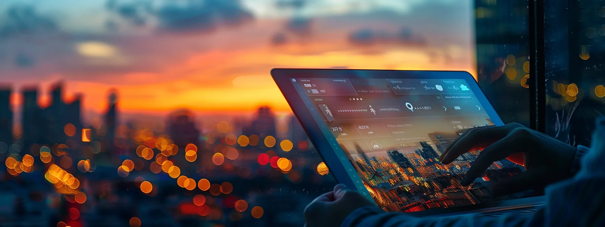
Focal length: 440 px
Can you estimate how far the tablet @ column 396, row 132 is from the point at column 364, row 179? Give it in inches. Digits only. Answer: 3.3
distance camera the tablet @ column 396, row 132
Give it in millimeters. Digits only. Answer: 497
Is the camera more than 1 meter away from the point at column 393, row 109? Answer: No.
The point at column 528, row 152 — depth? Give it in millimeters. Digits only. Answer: 494
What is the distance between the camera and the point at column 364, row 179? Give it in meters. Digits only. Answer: 0.444
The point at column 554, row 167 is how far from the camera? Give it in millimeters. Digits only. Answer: 486
